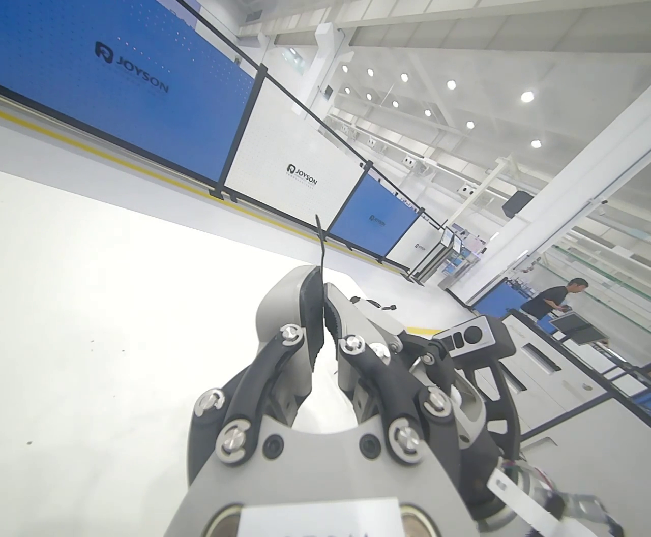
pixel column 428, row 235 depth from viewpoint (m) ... 3.43
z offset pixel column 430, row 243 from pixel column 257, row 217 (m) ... 1.31
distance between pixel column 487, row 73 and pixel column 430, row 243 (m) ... 3.36
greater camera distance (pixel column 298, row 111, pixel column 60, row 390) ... pixel column 298, row 111
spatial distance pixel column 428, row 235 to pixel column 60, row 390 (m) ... 3.81
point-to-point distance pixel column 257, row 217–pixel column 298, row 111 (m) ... 1.08
